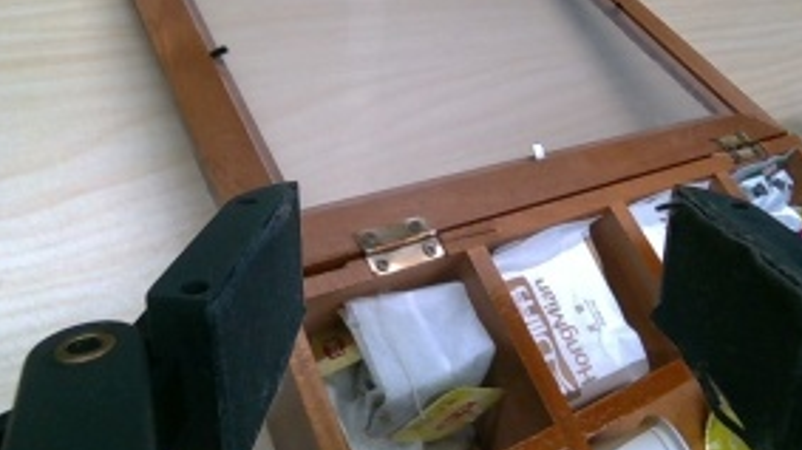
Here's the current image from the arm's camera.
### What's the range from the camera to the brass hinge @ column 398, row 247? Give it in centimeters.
18.1 cm

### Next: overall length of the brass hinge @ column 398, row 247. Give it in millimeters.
22 mm

